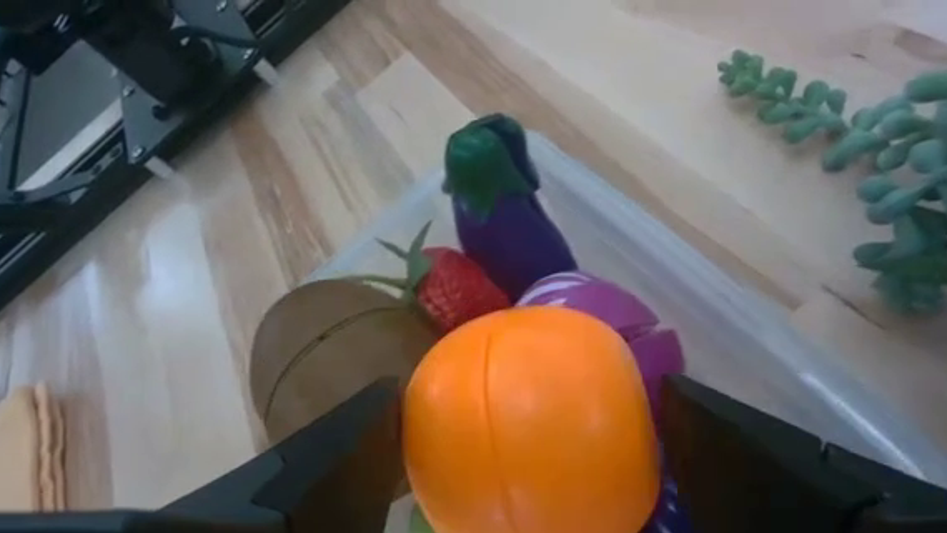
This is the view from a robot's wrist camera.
If a point cloud filter discards everything nearer than a cutoff distance, which of the strawberry seen at (446, 285) or the toy orange seen at (531, 452) could survive while the other is cut?
The strawberry
If you convert top-origin pixel y to y-up coordinates using y' = height - y, which has the smaller y', the toy orange seen at (531, 452) or the strawberry seen at (446, 285)?
The toy orange
